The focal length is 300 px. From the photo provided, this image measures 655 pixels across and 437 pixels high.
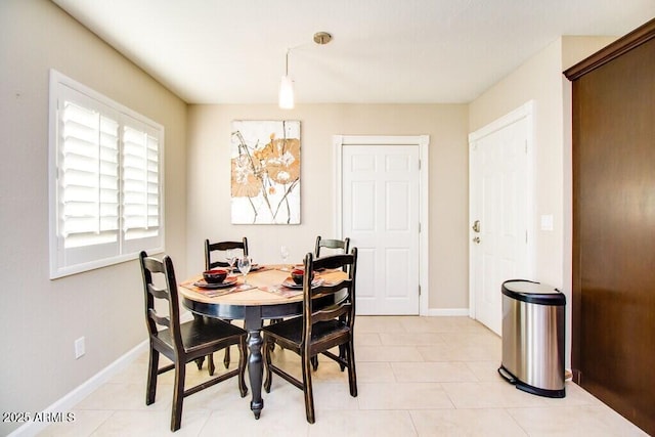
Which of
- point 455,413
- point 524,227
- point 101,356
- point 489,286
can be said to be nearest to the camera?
point 455,413

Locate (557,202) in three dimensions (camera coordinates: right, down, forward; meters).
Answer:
(1.69, -0.12, 2.24)

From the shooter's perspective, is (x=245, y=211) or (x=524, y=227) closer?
(x=524, y=227)

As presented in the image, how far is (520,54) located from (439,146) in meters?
1.23

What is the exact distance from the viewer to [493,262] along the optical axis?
10.1ft

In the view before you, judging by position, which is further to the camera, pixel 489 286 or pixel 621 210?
pixel 489 286

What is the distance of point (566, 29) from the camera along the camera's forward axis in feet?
6.95

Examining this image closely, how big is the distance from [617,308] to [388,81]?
2.46 metres

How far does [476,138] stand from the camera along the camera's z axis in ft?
11.0

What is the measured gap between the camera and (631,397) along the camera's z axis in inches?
69.1

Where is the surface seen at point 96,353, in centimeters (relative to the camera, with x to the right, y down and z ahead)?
(-164, 96, 216)

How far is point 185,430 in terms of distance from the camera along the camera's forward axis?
1.70m

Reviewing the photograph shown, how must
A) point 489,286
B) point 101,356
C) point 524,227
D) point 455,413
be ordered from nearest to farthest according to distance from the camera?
point 455,413, point 101,356, point 524,227, point 489,286

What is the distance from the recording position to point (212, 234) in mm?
3547

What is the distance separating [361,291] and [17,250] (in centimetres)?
291

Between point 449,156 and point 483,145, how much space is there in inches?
15.6

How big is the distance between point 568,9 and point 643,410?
2404mm

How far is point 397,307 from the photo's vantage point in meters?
3.57

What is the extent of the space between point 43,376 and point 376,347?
2301 millimetres

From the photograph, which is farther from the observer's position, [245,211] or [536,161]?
[245,211]

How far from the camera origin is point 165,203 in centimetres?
309

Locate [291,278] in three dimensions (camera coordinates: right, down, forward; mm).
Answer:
(-252, 419, 2111)

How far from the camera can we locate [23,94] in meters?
1.64
